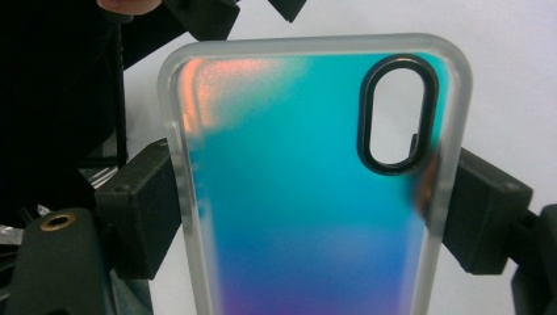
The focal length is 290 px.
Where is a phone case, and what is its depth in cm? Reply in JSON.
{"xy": [311, 242], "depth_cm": 8.2}
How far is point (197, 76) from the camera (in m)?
0.065
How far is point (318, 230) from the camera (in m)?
0.081
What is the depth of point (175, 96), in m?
0.067
